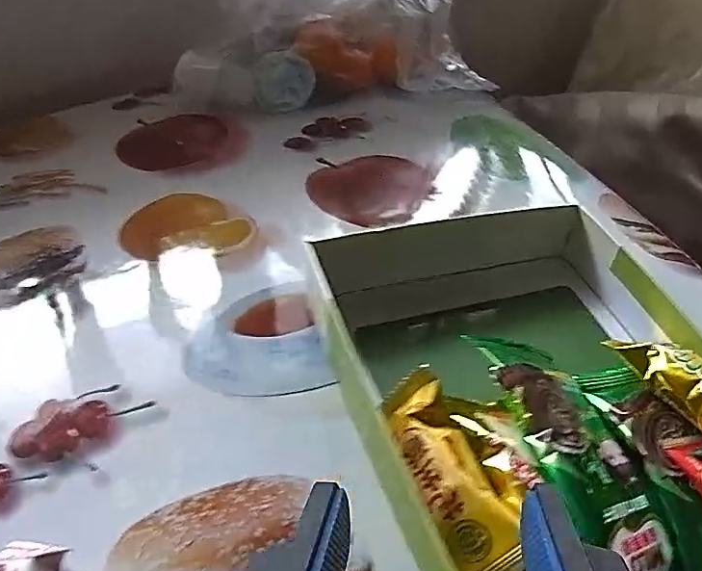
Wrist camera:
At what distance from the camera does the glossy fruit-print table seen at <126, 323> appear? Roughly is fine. I'd estimate 0.27 m.
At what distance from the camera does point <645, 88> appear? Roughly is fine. I'd estimate 0.62 m.
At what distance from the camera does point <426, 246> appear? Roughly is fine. I'd estimate 0.28 m.
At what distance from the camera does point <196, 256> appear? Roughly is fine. I'd estimate 0.31 m.
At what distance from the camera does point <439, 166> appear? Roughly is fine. I'd estimate 0.39 m.
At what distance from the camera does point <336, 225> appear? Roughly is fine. I'd estimate 0.33 m.
